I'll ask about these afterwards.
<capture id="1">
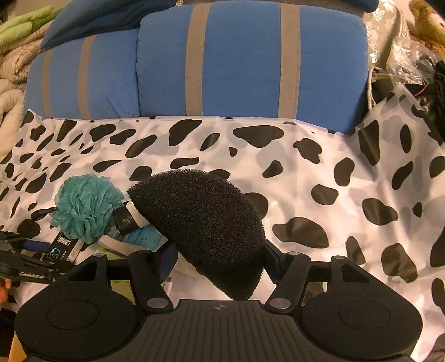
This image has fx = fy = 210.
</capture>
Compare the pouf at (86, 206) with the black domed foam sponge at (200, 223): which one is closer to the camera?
the black domed foam sponge
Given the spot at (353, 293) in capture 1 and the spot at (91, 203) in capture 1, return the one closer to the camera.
the spot at (353, 293) in capture 1
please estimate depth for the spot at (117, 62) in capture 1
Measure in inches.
18.3 inches
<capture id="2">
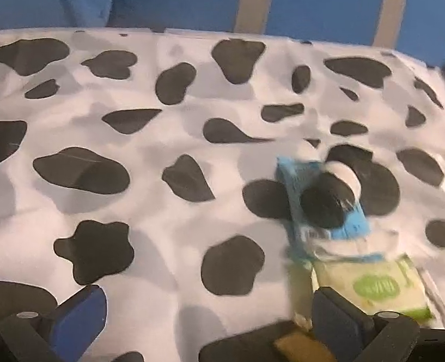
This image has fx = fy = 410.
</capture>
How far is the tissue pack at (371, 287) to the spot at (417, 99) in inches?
13.8 inches
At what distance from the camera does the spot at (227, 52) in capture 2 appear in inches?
21.0 inches
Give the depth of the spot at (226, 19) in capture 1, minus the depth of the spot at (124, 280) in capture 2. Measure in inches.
3.2 inches
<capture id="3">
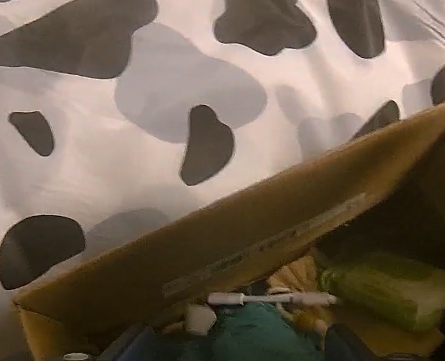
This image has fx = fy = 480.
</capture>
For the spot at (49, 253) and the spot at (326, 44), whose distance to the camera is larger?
the spot at (326, 44)
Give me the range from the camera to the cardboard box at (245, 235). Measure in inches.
9.2 inches
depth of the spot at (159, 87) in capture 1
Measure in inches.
18.7 inches
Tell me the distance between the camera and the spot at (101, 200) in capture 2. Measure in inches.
12.8 inches
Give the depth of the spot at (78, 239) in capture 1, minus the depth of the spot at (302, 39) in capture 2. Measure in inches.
-11.5 inches
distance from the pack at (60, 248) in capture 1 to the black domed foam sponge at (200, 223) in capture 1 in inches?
11.5 inches
